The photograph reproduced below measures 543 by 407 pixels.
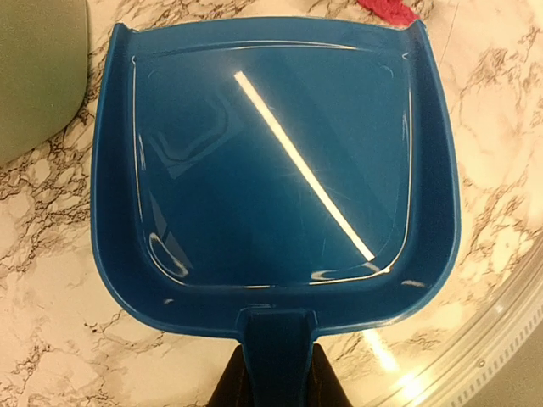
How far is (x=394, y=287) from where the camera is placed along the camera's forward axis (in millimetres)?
91

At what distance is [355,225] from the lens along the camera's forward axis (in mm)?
99

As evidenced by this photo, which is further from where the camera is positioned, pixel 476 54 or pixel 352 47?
pixel 476 54

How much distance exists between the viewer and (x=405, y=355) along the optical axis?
23.4 cm

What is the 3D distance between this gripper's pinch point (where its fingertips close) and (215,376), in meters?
0.166

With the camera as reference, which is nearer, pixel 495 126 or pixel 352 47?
pixel 352 47

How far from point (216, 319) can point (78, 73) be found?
0.793 ft

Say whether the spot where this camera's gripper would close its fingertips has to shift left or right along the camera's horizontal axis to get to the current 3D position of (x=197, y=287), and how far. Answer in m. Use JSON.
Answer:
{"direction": "left", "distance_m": 0.030}

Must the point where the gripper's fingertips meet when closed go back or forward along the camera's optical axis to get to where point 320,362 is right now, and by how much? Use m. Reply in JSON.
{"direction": "back", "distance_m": 0.017}

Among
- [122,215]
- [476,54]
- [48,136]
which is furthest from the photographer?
[476,54]

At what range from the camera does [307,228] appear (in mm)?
99

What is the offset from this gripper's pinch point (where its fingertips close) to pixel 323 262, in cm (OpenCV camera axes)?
(1.6, -3.4, 0.6)

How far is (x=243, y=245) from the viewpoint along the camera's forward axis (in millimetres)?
99

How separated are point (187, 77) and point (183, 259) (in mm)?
68

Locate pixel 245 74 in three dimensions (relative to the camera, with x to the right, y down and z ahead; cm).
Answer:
(-1.2, -5.0, 9.8)

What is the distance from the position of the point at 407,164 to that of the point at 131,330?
0.240m

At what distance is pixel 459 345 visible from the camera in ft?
0.795

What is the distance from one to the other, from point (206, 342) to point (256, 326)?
0.167 m

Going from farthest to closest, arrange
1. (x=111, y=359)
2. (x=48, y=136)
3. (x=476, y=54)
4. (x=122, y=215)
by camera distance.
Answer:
(x=476, y=54) → (x=111, y=359) → (x=48, y=136) → (x=122, y=215)

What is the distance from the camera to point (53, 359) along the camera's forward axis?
20.3 centimetres

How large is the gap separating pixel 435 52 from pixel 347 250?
0.257 metres

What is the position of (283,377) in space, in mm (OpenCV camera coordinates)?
(2, 52, 77)

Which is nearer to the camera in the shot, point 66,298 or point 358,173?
point 358,173

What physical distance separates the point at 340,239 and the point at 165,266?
2.54 inches

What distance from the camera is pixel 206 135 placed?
0.098 meters

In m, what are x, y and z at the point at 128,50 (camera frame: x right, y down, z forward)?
(-0.060, -0.064, 0.093)

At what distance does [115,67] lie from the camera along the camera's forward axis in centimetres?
8.8
